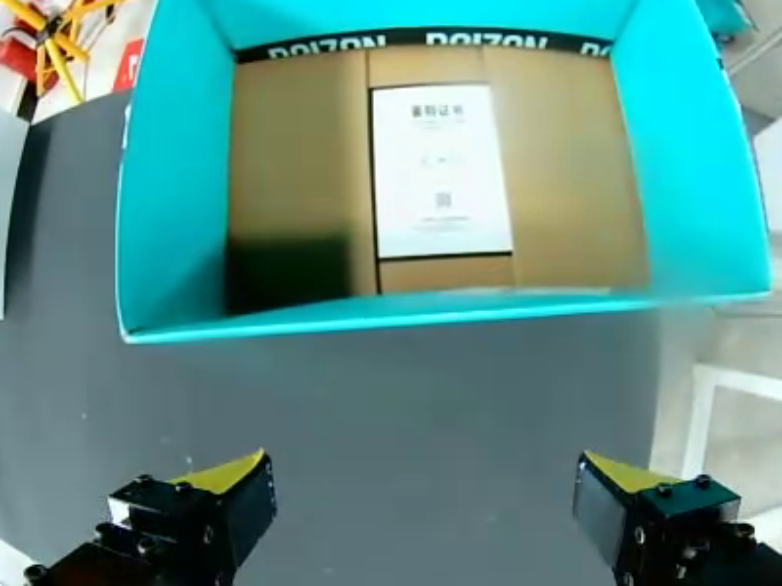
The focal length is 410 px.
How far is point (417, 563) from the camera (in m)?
0.35
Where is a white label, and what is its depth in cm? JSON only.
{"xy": [440, 204], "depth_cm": 34.6}
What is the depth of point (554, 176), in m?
0.34
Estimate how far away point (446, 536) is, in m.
0.35
